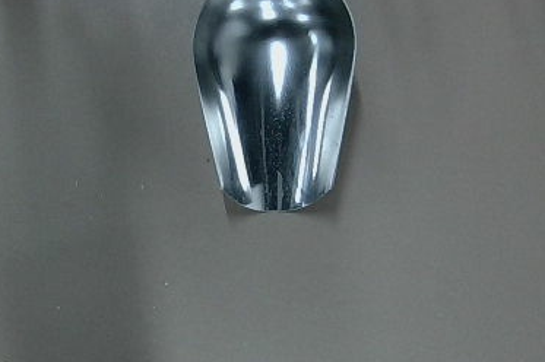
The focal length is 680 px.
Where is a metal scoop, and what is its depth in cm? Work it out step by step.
Position in the image: (276, 32)
Opposite edges: (199, 19), (351, 19)
Size in the image = 351 - 199 = 152 px
Actual size ≈ 9.0 cm
Distance from the camera = focal length * actual size / size in the image = 680 * 9.0 / 152 = 40.3 cm
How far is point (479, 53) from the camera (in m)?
0.428
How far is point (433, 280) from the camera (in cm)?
41.4
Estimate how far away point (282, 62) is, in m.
0.404
